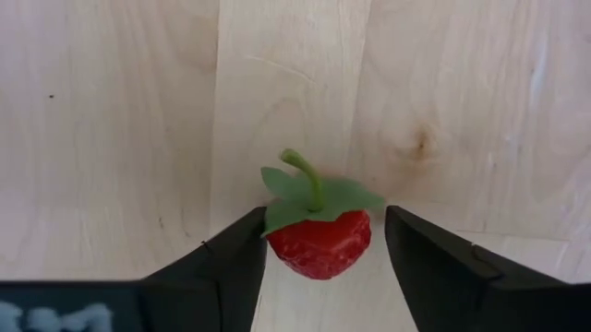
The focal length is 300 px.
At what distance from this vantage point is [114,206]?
10.8cm

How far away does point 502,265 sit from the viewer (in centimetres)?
6.3

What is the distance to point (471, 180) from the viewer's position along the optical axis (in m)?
0.109

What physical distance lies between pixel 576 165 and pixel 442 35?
0.070 meters

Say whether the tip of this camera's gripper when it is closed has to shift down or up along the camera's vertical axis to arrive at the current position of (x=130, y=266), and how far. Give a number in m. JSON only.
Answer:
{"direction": "down", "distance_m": 0.020}

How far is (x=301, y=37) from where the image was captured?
0.311 ft

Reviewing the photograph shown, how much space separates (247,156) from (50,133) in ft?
0.221

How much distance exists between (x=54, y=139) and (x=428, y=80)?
0.128m

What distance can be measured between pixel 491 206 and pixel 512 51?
0.055 m

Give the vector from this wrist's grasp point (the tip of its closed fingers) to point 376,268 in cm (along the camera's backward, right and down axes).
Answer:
(-0.8, 2.0, 2.1)

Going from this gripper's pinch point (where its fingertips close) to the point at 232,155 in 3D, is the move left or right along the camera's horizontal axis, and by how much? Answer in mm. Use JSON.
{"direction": "left", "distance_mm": 33}

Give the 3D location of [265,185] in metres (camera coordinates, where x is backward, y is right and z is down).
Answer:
(-0.105, -0.011, 0.006)

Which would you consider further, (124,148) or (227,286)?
(124,148)

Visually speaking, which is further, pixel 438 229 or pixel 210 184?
pixel 210 184

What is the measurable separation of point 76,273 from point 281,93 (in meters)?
0.105

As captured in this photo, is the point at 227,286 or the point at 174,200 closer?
the point at 227,286

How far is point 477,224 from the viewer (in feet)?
0.372

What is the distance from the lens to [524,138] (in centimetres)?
10.5

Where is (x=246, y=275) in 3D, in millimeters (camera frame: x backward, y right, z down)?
(-77, -13, 28)

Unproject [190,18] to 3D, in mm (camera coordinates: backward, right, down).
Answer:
(-93, -33, -47)

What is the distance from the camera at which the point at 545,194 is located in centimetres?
11.1

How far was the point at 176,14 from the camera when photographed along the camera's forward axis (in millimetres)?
92

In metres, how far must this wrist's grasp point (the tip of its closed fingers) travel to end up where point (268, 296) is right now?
0.041

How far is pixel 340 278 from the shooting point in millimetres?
118

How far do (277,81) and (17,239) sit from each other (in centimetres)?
11.3
